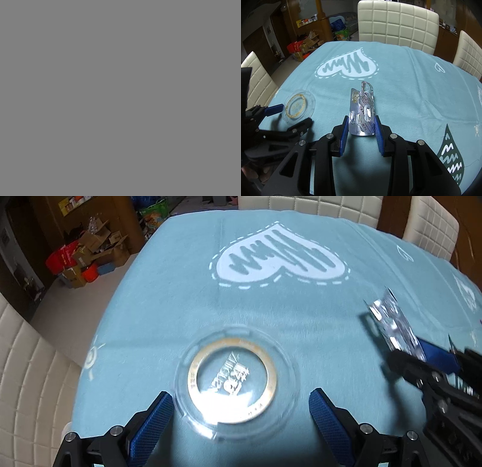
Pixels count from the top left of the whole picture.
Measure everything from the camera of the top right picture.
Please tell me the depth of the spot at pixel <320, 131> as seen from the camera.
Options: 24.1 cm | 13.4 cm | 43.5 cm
13.4 cm
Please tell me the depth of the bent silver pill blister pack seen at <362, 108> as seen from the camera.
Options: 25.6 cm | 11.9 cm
11.9 cm
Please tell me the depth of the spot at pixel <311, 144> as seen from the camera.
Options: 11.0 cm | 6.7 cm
6.7 cm
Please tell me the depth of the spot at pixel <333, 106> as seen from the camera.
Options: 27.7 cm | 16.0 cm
16.0 cm
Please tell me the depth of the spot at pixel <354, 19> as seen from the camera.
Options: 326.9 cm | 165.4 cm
326.9 cm
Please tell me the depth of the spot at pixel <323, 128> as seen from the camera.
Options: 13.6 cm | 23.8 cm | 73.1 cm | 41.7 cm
13.6 cm
